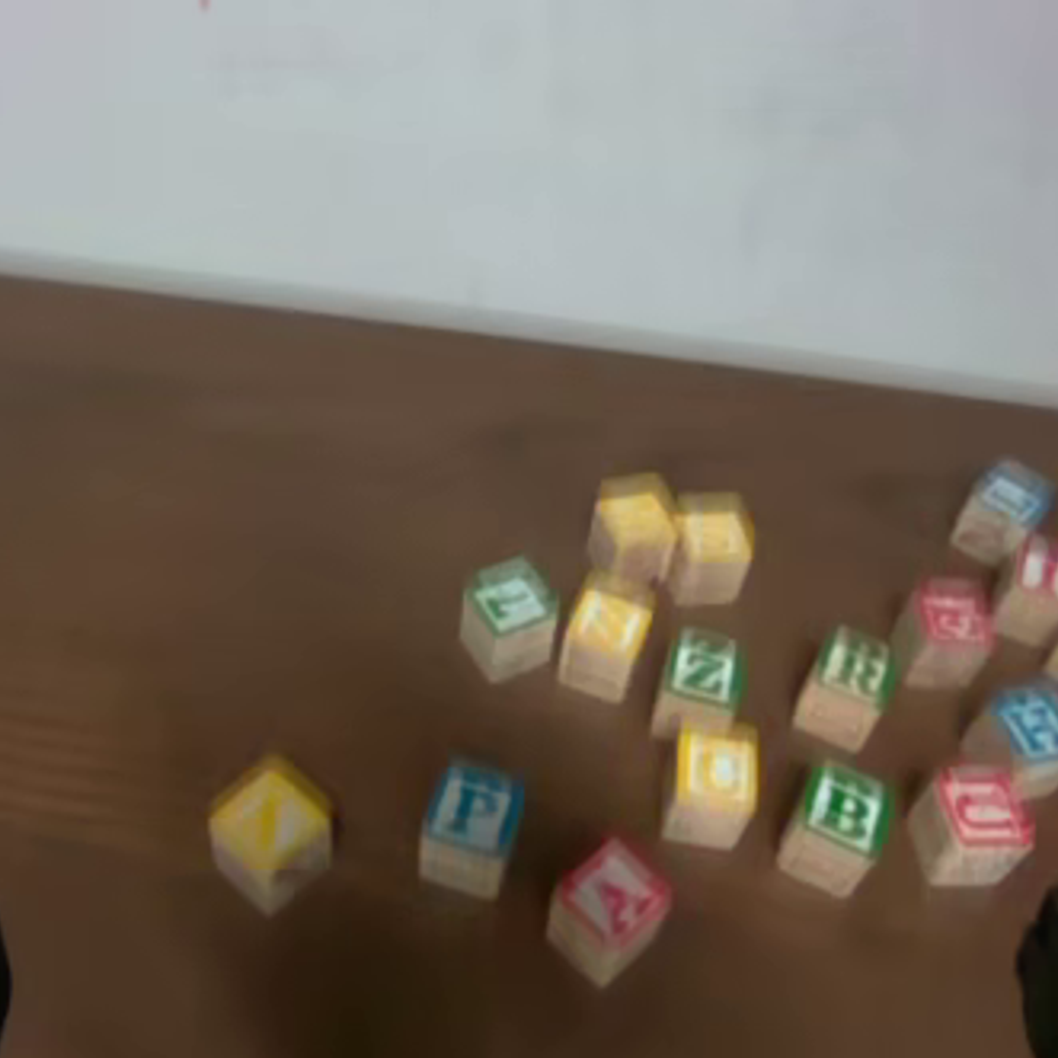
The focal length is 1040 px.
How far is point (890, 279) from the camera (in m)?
0.570
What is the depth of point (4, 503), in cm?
48.6
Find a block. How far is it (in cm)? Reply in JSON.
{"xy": [266, 819], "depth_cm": 35.5}
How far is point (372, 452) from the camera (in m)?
0.534
